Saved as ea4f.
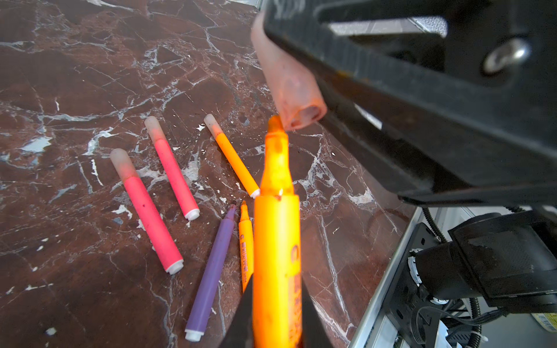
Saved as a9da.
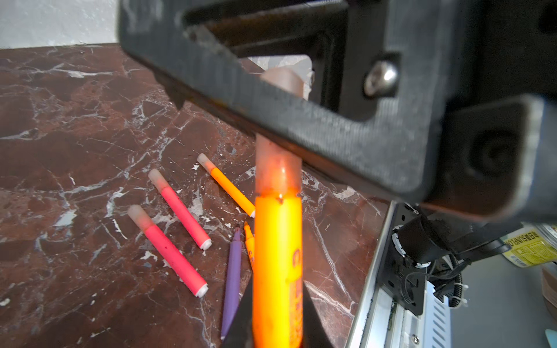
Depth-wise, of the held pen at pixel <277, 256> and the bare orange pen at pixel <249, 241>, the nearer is the held pen.
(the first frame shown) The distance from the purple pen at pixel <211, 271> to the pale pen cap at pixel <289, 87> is 178 millimetres.
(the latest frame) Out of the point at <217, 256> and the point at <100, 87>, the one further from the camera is the point at <100, 87>.
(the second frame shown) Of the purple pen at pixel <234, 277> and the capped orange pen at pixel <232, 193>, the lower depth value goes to the purple pen.
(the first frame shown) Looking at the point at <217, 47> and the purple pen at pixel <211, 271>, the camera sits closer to the purple pen at pixel <211, 271>.
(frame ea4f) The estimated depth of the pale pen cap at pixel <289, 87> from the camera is 61 millimetres.
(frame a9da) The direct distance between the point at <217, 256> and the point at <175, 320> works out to 71 millimetres.
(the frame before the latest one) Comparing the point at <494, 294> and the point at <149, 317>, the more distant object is the point at <494, 294>.
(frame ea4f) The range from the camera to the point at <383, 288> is 266 millimetres.
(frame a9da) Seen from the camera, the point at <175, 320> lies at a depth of 201 millimetres.
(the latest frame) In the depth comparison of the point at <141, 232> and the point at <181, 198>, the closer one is the point at <141, 232>.
